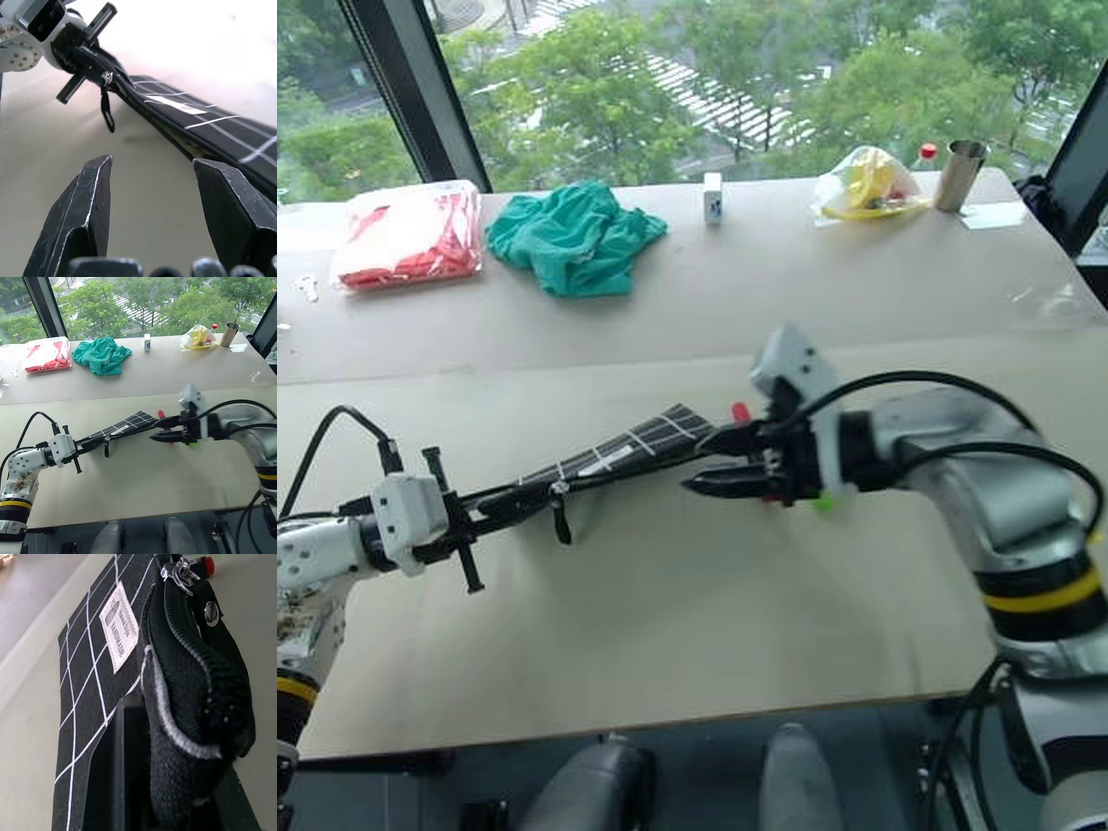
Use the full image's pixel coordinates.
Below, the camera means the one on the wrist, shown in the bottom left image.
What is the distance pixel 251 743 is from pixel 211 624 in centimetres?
4.6

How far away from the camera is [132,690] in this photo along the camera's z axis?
0.112 m

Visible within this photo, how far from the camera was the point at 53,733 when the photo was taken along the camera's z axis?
17.3 cm

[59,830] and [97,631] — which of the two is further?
[97,631]

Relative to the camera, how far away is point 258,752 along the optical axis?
4.85 inches

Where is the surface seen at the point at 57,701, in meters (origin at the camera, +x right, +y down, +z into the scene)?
(-0.056, 0.006, 0.195)

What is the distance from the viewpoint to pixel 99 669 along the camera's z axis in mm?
150

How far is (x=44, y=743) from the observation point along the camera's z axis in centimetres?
17.0

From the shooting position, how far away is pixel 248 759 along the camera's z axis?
4.82 inches

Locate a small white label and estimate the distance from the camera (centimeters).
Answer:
(118, 625), 14.7 centimeters

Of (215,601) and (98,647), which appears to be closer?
(215,601)

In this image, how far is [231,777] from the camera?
69 millimetres

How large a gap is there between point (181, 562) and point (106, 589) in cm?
8.8

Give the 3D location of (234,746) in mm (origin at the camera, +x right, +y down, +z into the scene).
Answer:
(17, 10, 51)

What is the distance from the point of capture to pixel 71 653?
0.198 m

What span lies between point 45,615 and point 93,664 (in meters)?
0.183

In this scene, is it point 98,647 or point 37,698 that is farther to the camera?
point 37,698
